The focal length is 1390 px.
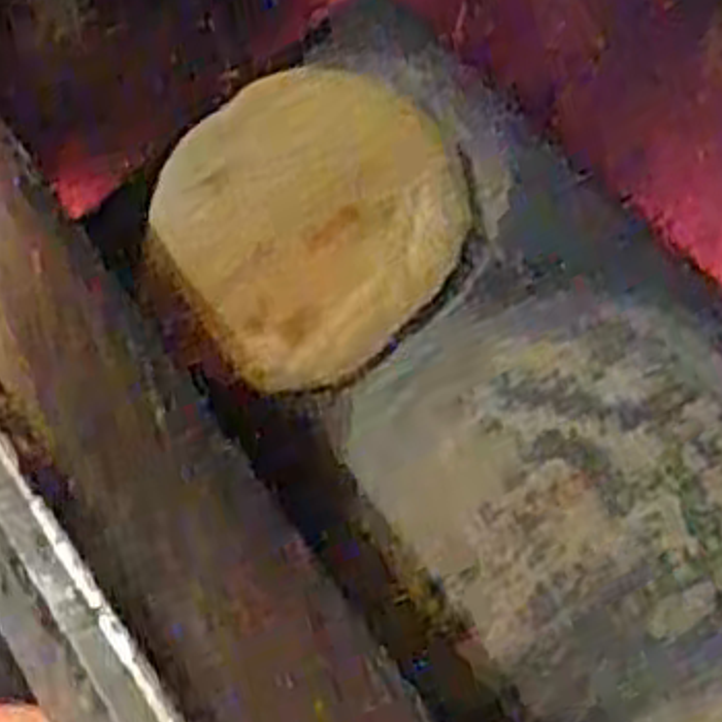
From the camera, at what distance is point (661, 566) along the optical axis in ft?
1.491

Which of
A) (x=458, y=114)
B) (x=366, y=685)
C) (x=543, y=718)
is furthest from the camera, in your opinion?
(x=458, y=114)

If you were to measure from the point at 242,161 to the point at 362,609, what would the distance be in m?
0.183

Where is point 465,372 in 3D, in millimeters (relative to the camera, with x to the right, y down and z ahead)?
(38, 4, 512)

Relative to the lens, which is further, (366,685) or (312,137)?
(312,137)

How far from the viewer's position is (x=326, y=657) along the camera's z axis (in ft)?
1.683

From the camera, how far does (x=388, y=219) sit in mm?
531

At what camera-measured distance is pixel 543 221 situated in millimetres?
533

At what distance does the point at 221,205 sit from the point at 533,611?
0.203 meters

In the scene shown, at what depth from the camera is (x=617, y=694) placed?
44.3 cm

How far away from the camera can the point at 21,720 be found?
0.671 metres

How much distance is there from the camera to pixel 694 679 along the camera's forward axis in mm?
438

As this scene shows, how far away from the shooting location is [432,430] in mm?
504

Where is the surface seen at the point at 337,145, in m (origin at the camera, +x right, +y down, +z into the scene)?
(-0.009, -0.084, 0.544)

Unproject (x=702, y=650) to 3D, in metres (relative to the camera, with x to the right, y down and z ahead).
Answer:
(0.107, 0.091, 0.441)

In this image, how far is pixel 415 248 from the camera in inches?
20.86

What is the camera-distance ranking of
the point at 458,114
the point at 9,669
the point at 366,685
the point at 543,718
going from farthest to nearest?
the point at 9,669 > the point at 458,114 > the point at 366,685 > the point at 543,718

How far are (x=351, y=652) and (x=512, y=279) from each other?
151mm

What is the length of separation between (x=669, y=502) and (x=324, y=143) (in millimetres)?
193

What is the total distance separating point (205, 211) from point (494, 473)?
0.529 ft

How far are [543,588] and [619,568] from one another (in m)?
0.026

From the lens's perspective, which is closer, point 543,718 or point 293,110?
point 543,718

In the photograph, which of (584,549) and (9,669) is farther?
(9,669)
